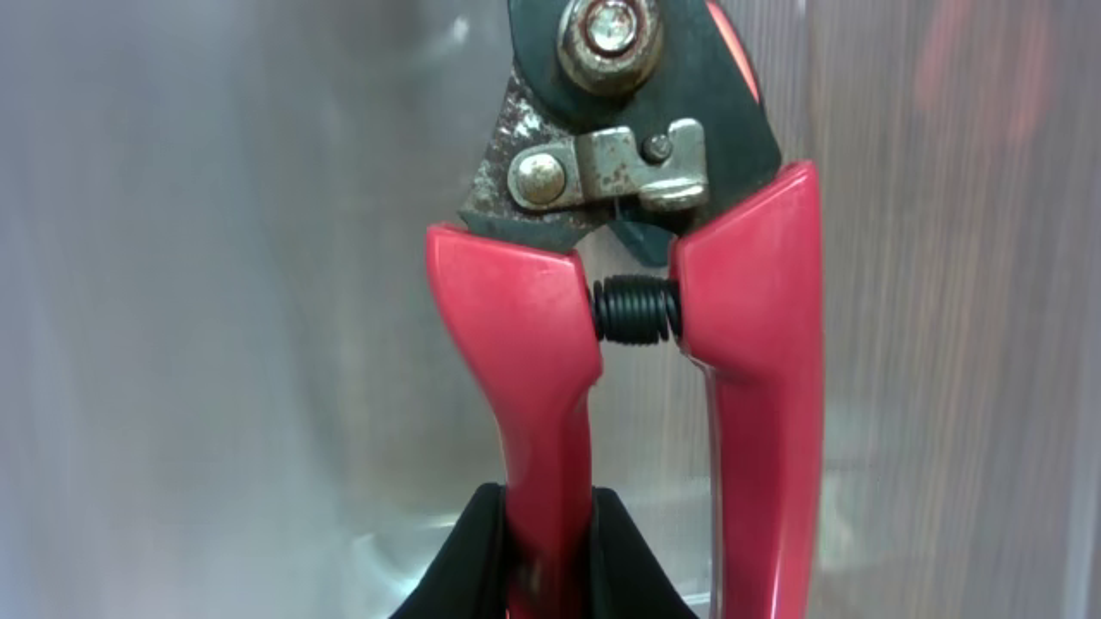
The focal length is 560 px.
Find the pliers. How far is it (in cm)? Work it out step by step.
Position in the image: (632, 148)
Edge pixels: (438, 307), (819, 312)
Size in the image = sqrt((819 - 438)^2 + (312 - 307)^2) = 381 px
True size: about 4.6 cm
Distance = focal length * true size / size in the image = 560 * 4.6 / 381 = 6.8 cm
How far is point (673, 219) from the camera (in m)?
0.069
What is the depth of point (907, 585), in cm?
20.4
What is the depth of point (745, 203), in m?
0.065
